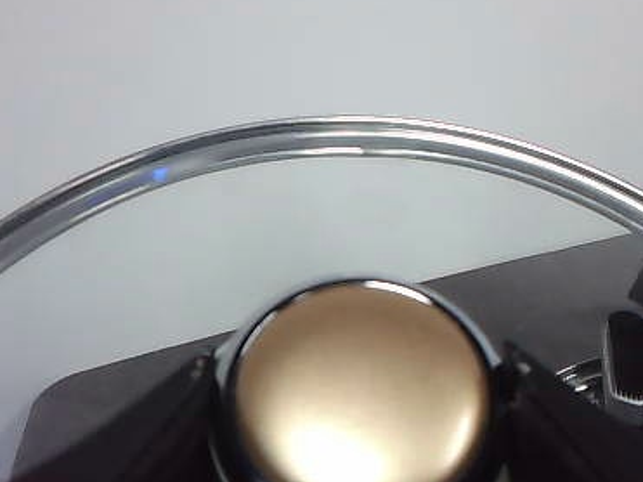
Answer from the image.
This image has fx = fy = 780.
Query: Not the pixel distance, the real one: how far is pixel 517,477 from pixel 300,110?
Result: 831 millimeters.
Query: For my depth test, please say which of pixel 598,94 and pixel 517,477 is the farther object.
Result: Pixel 598,94.
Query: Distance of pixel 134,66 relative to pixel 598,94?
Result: 573 millimeters.
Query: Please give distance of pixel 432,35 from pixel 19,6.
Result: 455 millimeters.
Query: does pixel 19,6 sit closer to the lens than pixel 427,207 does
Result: Yep.
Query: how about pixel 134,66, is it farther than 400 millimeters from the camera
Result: Yep.
